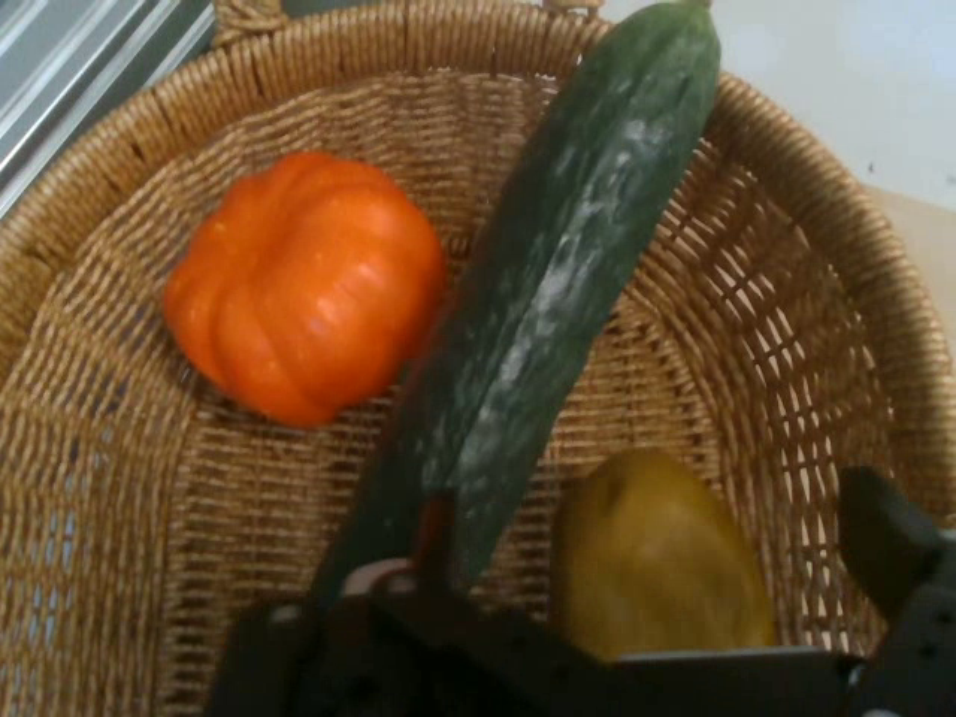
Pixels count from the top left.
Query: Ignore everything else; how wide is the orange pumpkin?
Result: Close to 7.6 cm.
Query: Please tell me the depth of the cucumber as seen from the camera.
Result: Approximately 21.0 cm.
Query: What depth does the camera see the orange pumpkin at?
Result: It's roughly 23.6 cm from the lens.
